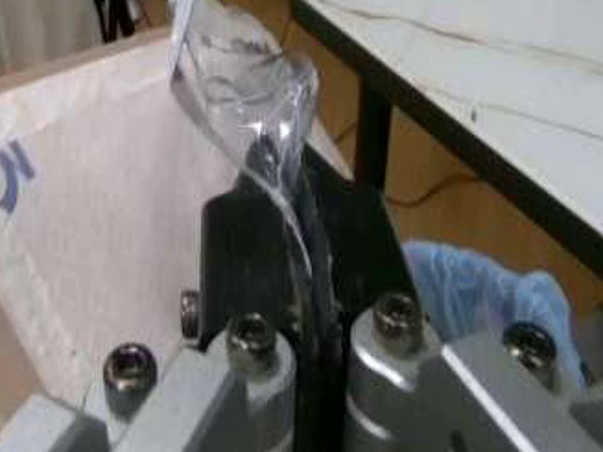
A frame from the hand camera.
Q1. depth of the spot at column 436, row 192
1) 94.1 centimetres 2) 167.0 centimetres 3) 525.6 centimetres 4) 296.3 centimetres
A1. 2

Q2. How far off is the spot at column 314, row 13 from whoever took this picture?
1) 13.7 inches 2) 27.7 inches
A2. 2

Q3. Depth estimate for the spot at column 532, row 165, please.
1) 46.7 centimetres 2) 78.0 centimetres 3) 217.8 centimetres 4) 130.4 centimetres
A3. 1

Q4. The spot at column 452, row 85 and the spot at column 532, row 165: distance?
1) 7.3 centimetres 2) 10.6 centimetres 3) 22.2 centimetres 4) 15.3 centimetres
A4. 2

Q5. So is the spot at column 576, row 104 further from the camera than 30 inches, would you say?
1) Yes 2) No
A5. 2

